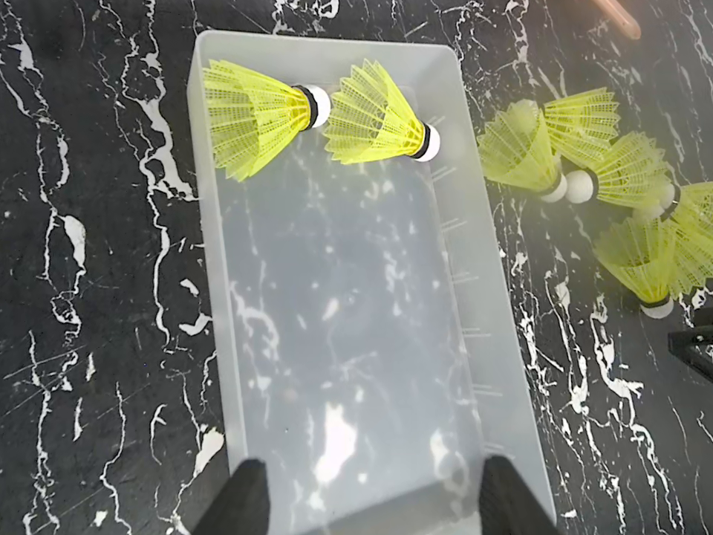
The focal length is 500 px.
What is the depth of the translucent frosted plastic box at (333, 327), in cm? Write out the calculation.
Actual size ≈ 17.6 cm
Opposite edges: (217, 352), (506, 292)
Size in pixels = √((506 - 217)² + (352 - 292)²) = 295 px
Distance from the camera = focal length · actual size / size in pixels = 500 · 17.6 / 295 = 29.8 cm
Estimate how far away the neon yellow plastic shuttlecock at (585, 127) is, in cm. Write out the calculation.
Actual size ≈ 5.7 cm
Opposite edges: (576, 93), (595, 164)
Size in pixels = √((595 - 576)² + (164 - 93)²) = 73 px
Distance from the camera = focal length · actual size / size in pixels = 500 · 5.7 / 73 = 39.0 cm
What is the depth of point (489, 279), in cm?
32.2
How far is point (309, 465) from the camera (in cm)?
28.9
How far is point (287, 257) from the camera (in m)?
0.312
